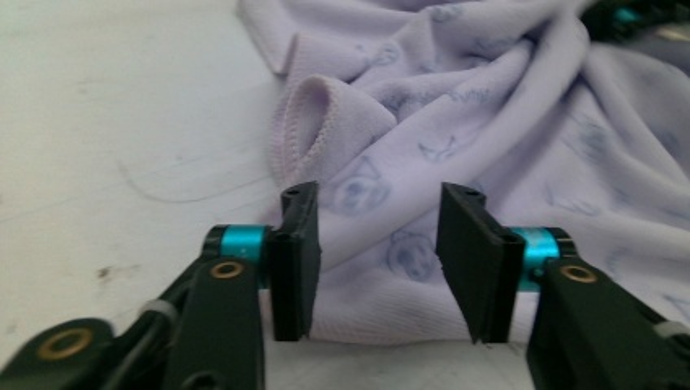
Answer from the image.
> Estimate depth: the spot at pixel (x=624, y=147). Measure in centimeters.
17.7
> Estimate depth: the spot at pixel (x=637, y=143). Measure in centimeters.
17.7
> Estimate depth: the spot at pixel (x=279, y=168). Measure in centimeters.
16.1
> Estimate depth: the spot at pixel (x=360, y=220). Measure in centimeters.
11.8
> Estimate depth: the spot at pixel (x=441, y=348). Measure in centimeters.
12.3
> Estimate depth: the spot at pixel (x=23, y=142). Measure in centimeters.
15.4
